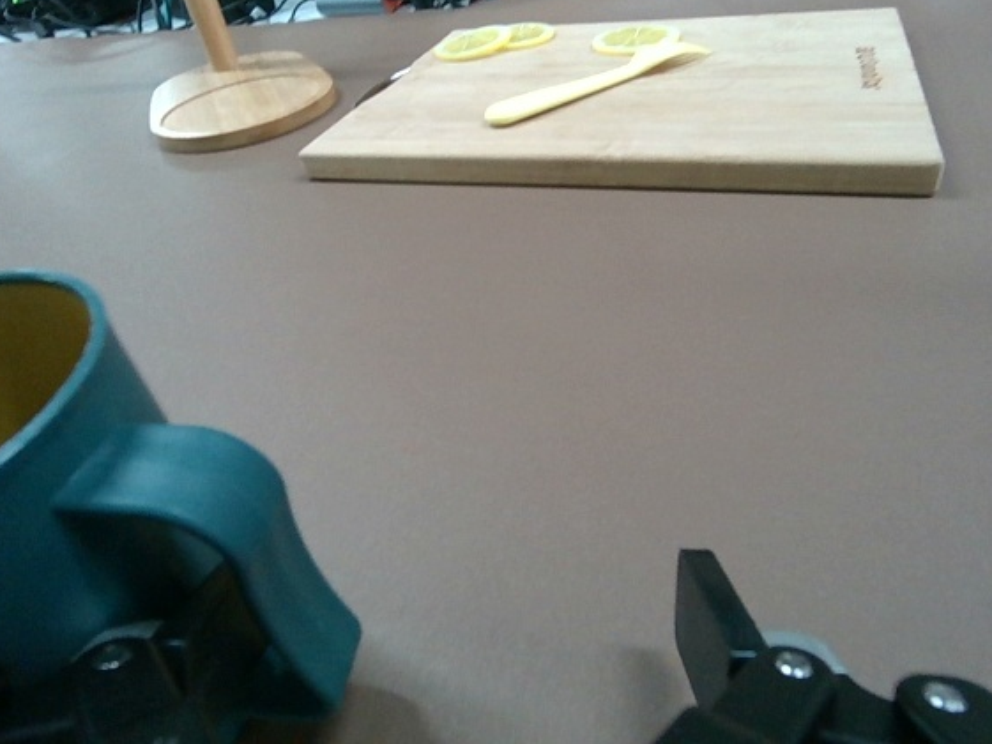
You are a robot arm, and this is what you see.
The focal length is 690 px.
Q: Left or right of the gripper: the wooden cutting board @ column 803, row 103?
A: right
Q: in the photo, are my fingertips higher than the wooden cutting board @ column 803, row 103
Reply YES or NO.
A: NO
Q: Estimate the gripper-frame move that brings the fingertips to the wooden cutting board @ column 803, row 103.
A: right: 6.2 inches; up: 6.4 inches; forward: 8.1 inches
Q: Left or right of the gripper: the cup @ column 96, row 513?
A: left
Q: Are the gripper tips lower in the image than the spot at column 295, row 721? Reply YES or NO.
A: NO
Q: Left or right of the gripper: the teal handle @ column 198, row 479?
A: left
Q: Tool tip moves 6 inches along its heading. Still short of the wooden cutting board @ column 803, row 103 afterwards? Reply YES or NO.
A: YES
